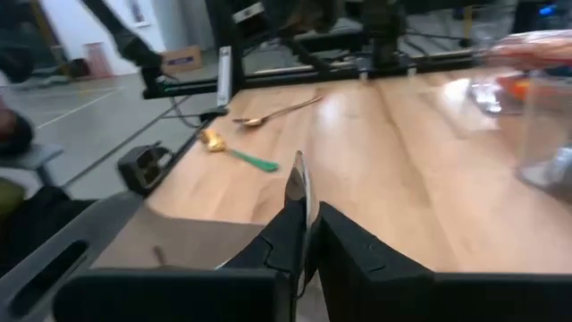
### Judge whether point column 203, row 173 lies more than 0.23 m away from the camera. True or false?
true

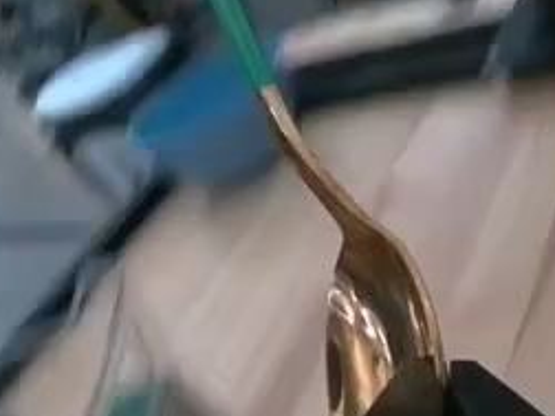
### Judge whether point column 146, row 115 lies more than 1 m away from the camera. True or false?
false

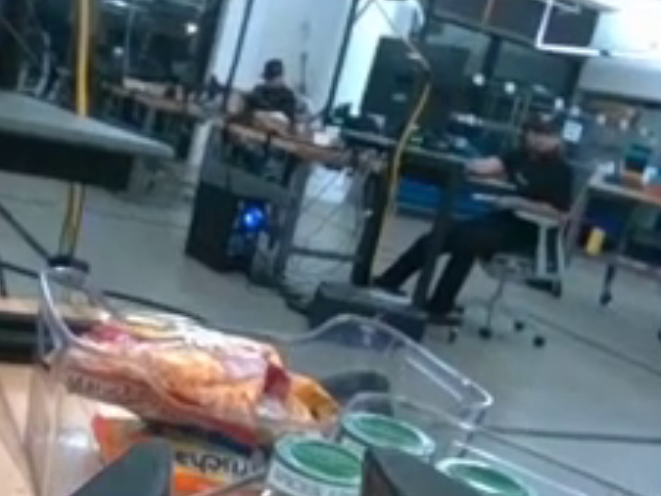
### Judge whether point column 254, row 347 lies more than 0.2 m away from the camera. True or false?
true

